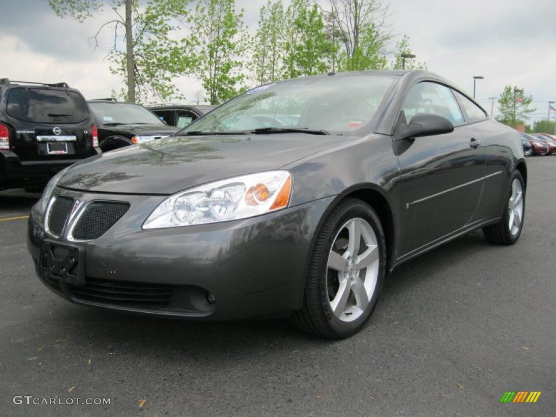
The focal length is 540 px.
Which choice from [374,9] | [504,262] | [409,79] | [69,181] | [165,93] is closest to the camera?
[69,181]

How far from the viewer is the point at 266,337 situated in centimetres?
279

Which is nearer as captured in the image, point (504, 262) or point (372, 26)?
point (504, 262)

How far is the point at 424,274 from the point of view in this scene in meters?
3.99

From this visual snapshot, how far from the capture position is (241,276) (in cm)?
229

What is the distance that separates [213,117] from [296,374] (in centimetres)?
227

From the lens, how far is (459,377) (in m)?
2.38

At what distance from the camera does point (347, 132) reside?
3.12 m

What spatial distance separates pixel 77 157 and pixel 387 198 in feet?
18.9

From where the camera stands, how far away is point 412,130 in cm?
321

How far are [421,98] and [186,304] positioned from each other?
7.44 ft

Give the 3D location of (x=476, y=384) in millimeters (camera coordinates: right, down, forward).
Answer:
(858, 760, 2320)

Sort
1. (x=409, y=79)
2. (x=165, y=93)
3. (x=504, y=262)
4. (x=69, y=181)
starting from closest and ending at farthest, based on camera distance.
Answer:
(x=69, y=181) < (x=409, y=79) < (x=504, y=262) < (x=165, y=93)

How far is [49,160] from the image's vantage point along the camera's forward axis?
7215 millimetres

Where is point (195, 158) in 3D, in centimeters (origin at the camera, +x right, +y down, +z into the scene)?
(-43, -26, 277)

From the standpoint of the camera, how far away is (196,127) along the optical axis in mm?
3936

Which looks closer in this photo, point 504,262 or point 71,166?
point 71,166

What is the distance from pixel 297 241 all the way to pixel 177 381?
0.80 m

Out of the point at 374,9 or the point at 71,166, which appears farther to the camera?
the point at 374,9

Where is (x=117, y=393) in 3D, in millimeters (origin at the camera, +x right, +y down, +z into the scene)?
(-664, 765, 2227)

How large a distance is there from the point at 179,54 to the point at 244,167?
19.3 metres

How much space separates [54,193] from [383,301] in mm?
2041

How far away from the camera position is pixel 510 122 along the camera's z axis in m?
67.4
